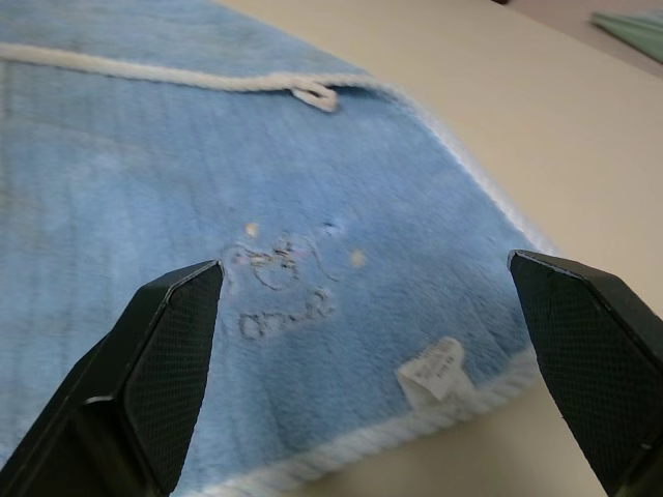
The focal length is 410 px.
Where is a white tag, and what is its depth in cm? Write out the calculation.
Pixel: (433, 378)
Opposite edges: (401, 384), (461, 367)
Size in the image = √((461 - 401)² + (384 - 367)²) = 62 px
Real size ≈ 2.1 cm
Distance = focal length · real size / size in the image = 410 · 2.1 / 62 = 13.9 cm
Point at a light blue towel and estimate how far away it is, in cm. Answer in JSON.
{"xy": [363, 238], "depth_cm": 17.2}
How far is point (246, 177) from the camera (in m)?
0.191
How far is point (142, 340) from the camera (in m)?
0.062
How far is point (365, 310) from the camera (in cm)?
14.8
